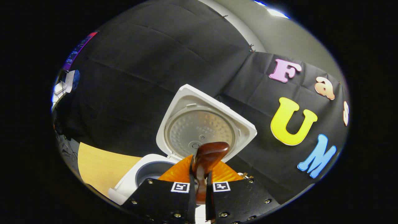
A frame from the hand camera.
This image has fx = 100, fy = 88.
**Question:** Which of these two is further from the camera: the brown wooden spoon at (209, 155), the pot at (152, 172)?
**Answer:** pot

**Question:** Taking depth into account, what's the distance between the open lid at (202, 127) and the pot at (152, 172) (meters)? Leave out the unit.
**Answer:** 0.420

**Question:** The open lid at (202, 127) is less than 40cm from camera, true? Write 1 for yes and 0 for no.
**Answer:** 1

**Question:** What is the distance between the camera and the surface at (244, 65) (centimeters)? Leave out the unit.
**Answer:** 87.6

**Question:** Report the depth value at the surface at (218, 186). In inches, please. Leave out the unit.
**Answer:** 2.4

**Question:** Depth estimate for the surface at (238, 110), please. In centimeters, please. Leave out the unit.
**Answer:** 75.0

